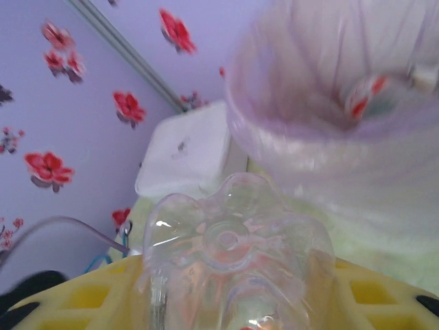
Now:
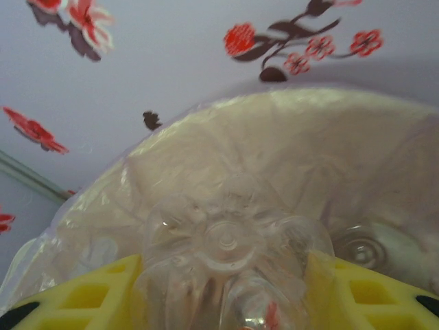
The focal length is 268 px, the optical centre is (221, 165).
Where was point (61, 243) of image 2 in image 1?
[255, 33]
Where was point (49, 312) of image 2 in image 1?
on the gripper
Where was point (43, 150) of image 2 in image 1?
[176, 51]
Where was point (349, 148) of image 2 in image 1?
out of view
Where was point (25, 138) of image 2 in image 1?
[166, 40]
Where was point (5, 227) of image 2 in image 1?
[140, 117]
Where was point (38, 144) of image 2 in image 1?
[173, 45]
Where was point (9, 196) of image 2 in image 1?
[144, 95]
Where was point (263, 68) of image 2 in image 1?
out of view
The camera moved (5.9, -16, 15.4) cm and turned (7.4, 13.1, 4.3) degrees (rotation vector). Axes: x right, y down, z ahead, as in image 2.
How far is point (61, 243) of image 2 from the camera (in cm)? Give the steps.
Same point in image 1: (255, 33)
Lens distortion: small
With the camera's turn undone = (255, 33) rotated by (-7.4, -13.1, -4.3) degrees = (185, 74)
Disparity in y = 74 - 243 = -169 px
Pixels from centre = 74 - 165 = -91 px
Depth = (focal length × move down - pixels from centre × move ahead) / disparity = (268 × (-16) - (-91) × 15.4) / (-169) = (-4288 - (-1401.4)) / (-169) = -2886.6 / (-169) = 17.1 cm
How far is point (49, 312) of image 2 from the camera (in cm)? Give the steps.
Same point in image 1: it moves with the camera, so can't triangulate
Depth by eye ≈ 5.8 cm
